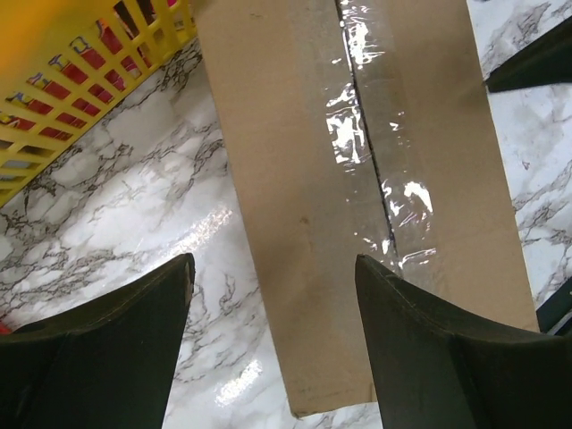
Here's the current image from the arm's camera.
I'd like the distance from the camera to pixel (397, 265). A rough figure will do. Answer in a sentence.
Answer:
I'd say 201 mm.
What's the distance to pixel (235, 312) from the camera position? A rough figure will do. Tell me briefly.
Answer:
300 mm from the camera.
How far is pixel (353, 295) from pixel (188, 182)? A rough figure will do. Answer in a sentence.
Answer:
I get 173 mm.
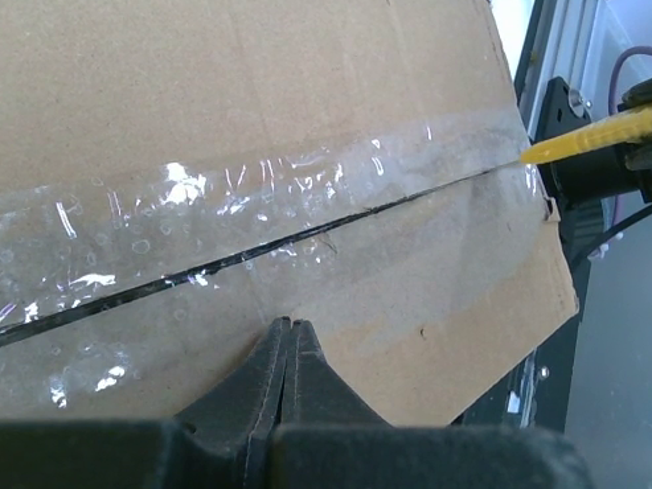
I'd like the distance from the camera to pixel (216, 200). A rough figure will do. Answer in a sentence.
Answer:
I'd say 138 mm.
What's the distance to pixel (200, 234) from the camera position? A rough figure will do. Tell me briefly.
Answer:
133 mm from the camera.
How far is pixel (541, 116) from pixel (593, 217)? A rough figure will do. Answer in a sentence.
Answer:
I get 106 mm.
